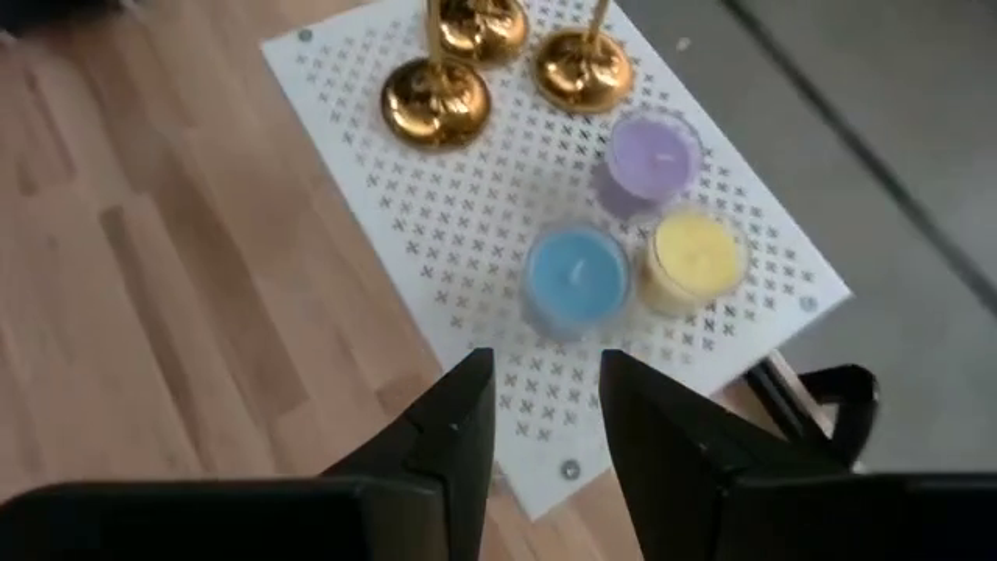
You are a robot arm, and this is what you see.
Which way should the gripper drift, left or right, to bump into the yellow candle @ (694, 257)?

Right

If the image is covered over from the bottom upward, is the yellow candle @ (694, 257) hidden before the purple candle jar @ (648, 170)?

Yes

